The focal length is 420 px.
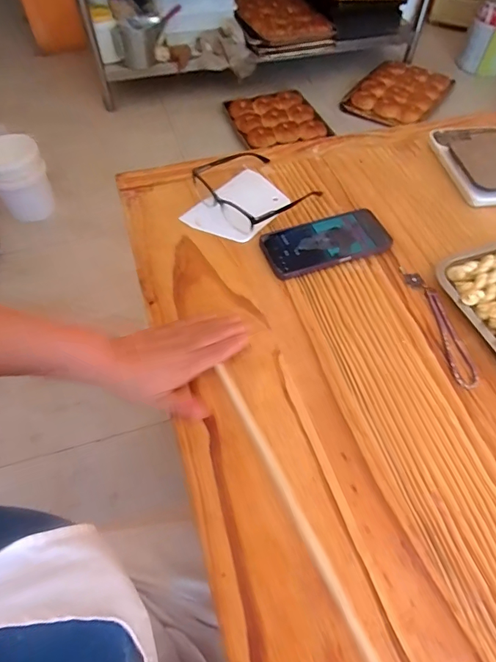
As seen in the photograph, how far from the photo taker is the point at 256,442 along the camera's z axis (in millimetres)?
397

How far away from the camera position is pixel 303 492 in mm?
373

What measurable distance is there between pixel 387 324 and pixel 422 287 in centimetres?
7.0

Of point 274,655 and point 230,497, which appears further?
point 230,497

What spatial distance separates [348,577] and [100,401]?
0.864 meters

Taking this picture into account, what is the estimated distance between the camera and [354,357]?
45.5 cm

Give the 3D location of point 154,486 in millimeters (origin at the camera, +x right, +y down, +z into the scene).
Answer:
(-229, 381, 1017)

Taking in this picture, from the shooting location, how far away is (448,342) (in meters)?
0.458

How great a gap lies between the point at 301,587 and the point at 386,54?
2.281 meters

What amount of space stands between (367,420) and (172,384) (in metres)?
0.197

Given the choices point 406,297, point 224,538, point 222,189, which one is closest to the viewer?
point 224,538

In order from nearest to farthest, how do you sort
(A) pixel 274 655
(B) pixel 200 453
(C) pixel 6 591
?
(C) pixel 6 591
(A) pixel 274 655
(B) pixel 200 453

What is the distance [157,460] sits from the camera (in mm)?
1038

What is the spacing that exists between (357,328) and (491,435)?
16.9 cm

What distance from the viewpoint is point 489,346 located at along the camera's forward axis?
0.453 meters

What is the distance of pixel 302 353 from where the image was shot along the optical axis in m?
0.454

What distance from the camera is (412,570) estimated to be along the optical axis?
0.342m

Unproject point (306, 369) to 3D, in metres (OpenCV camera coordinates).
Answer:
(0.062, 0.041, 0.443)

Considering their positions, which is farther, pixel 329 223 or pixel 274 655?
pixel 329 223

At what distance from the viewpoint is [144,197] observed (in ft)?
1.996

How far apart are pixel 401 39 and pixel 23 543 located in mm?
2342

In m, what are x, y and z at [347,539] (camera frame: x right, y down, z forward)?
(0.085, 0.178, 0.355)

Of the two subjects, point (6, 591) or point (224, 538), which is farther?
point (224, 538)
